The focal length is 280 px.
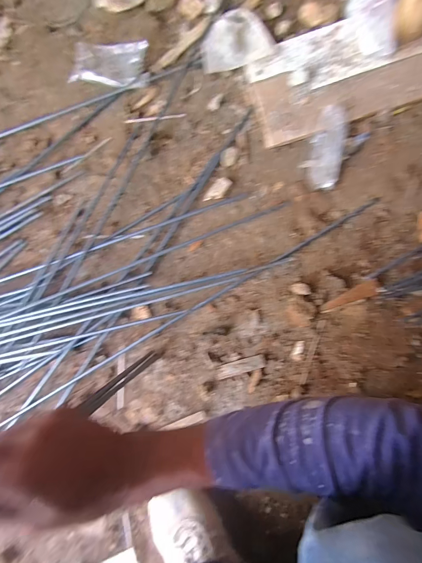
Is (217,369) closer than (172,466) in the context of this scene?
No

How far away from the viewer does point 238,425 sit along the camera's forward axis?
246 millimetres

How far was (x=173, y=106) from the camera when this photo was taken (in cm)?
50.2

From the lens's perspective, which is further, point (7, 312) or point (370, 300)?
point (7, 312)

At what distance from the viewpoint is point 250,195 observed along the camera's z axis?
1.612 ft

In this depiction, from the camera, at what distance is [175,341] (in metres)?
0.500

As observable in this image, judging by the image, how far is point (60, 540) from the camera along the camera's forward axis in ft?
1.597

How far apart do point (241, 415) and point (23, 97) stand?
681mm

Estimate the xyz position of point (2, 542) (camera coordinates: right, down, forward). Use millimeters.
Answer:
(-369, 461, 494)

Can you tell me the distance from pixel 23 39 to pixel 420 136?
0.750m

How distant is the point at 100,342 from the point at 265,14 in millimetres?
648

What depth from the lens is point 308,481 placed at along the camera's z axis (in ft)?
0.718

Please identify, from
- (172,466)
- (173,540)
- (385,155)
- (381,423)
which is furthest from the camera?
(385,155)

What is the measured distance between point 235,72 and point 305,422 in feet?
1.809

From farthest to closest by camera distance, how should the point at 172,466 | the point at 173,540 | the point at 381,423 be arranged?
the point at 173,540 → the point at 172,466 → the point at 381,423

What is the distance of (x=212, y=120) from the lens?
0.502 m

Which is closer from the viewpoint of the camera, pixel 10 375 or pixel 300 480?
pixel 300 480

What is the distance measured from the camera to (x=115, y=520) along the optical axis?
0.481 metres

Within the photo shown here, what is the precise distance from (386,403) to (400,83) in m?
0.515

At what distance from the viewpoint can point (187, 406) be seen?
1.596 ft

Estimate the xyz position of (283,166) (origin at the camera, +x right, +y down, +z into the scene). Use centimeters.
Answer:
(12.5, -19.9, 48.3)

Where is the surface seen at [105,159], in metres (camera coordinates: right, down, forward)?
(-0.196, -0.227, 0.521)

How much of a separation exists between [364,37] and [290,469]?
59.6cm
